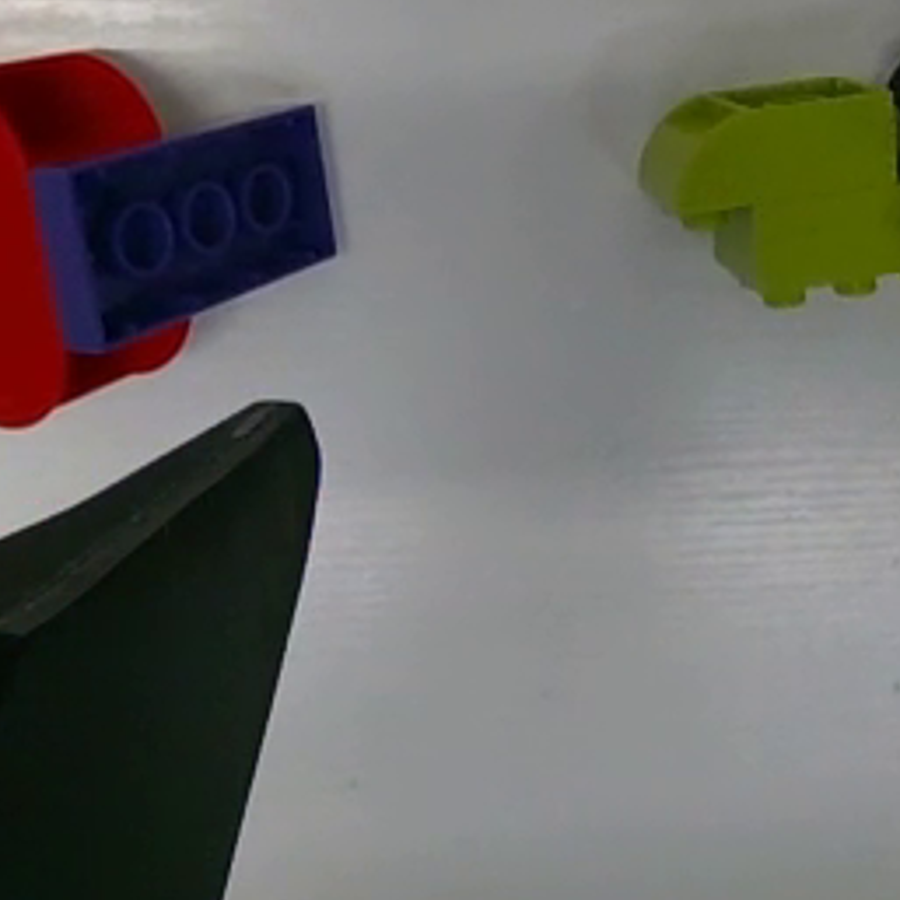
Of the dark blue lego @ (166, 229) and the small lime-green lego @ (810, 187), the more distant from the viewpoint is the small lime-green lego.
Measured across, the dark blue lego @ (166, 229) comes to 3.0 centimetres.
